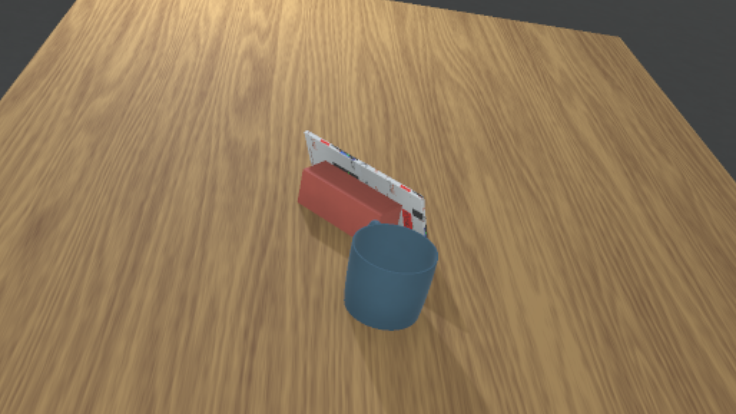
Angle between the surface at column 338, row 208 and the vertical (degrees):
0 deg
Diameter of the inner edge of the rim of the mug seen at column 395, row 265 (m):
0.083 m
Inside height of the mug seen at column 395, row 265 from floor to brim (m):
0.068 m
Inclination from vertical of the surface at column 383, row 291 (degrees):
2 deg
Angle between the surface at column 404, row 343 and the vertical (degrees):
90 deg
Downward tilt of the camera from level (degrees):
30 deg
